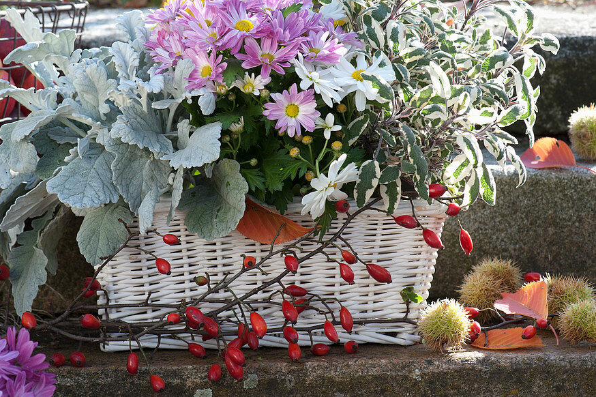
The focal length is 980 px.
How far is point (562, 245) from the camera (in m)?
1.15
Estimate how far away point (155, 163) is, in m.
0.93
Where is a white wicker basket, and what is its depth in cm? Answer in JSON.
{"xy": [309, 275], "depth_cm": 97.6}
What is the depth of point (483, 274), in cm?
107.0
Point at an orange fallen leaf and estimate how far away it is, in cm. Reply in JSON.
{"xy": [268, 225], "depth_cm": 94.5}
